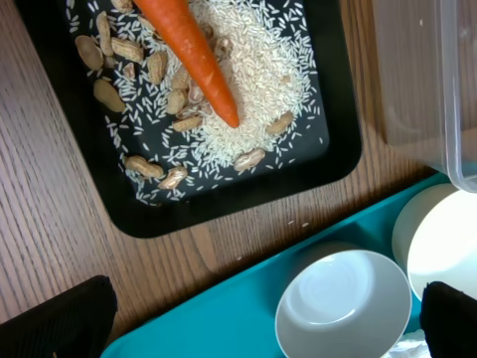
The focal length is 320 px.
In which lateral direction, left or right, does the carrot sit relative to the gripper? left
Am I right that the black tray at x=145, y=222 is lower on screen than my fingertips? no
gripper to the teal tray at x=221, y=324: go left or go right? left
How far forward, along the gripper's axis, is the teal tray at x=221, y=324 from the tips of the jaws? roughly 140 mm
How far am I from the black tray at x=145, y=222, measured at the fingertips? roughly 174 mm
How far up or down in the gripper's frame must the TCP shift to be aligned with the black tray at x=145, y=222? 63 mm down
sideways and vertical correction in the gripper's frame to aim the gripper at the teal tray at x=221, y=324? 45 mm left, 182 mm down
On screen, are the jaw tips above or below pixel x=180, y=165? below
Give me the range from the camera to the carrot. roughly 199 mm
